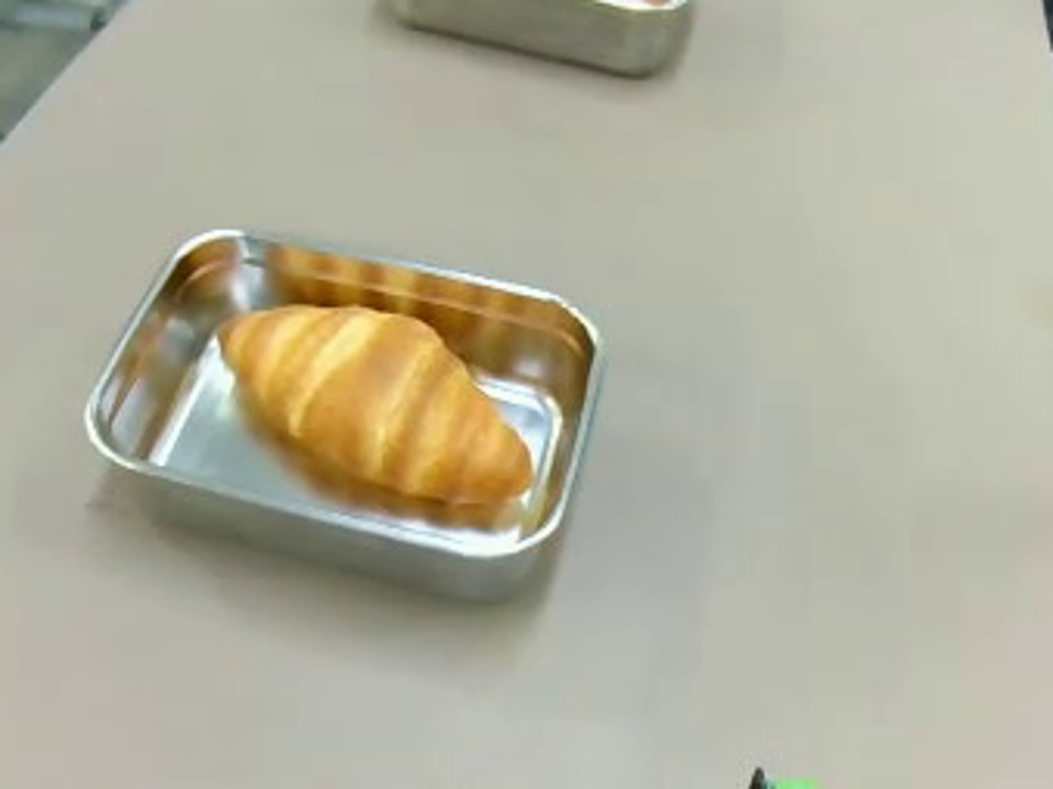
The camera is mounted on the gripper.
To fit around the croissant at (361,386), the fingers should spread 0.067 meters.
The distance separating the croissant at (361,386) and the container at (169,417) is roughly 0.093 meters.
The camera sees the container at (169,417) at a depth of 0.474 meters.
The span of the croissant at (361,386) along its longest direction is 0.136 meters.
